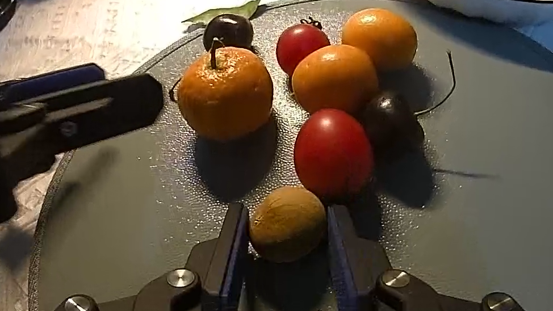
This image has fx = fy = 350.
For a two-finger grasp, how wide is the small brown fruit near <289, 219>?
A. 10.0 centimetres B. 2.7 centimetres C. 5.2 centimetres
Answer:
B. 2.7 centimetres
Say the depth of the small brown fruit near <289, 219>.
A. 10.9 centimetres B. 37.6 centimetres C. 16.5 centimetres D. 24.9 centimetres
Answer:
A. 10.9 centimetres
